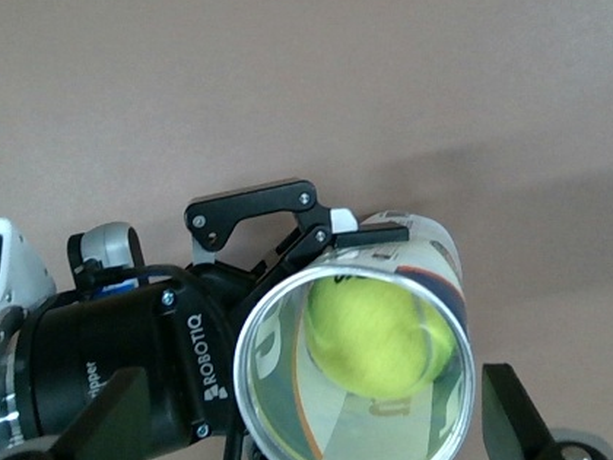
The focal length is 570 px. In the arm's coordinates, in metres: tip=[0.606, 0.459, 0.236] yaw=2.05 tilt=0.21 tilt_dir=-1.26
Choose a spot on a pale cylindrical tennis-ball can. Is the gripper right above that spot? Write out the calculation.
Pale cylindrical tennis-ball can: pixel (358, 446)
Where the gripper would land: (362, 300)
Offset right in the image ≈ 0.000 m
Offset up in the image ≈ -0.057 m
Image right, in the arm's axes = (cos(yaw), sin(yaw)) = (cos(2.05), sin(2.05)) = (-0.461, 0.887)
Image up, in the arm's axes = (-sin(yaw), cos(yaw)) = (-0.887, -0.461)
Move = offset right * image right + offset up * image up = 0.000 * (-0.461, 0.887) + (-0.057) * (-0.887, -0.461) = (0.051, 0.026) m
Goal = tip + move = (0.606, 0.459) + (0.051, 0.026) = (0.657, 0.485) m
Length of the move = sqrt(0.051^2 + 0.026^2) = 0.057 m
Lined up (within 0.02 m)? 0.057 >= 0.02, so no
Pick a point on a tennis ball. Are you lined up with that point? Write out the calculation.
Tennis ball: pixel (377, 339)
Where the gripper would land: (362, 300)
Offset right in the image ≈ 0.006 m
Offset up in the image ≈ -0.017 m
Image right, in the arm's axes = (cos(yaw), sin(yaw)) = (cos(2.05), sin(2.05)) = (-0.461, 0.887)
Image up, in the arm's axes = (-sin(yaw), cos(yaw)) = (-0.887, -0.461)
Move = offset right * image right + offset up * image up = 0.006 * (-0.461, 0.887) + (-0.017) * (-0.887, -0.461) = (0.012, 0.013) m
Goal = tip + move = (0.606, 0.459) + (0.012, 0.013) = (0.618, 0.472) m
Length of the move = sqrt(0.012^2 + 0.013^2) = 0.018 m
Lined up (within 0.02 m)? 0.018 < 0.02, so yes
